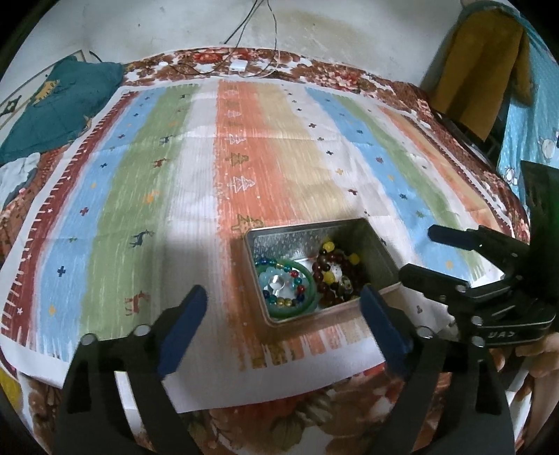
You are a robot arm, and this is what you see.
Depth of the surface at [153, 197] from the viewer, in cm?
27.2 cm
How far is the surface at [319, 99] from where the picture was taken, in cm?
63.1 cm
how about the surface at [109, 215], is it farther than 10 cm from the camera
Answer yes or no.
yes
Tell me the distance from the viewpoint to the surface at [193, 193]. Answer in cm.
29.2 cm
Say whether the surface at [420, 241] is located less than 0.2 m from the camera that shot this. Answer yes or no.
no
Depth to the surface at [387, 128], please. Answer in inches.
24.5 in
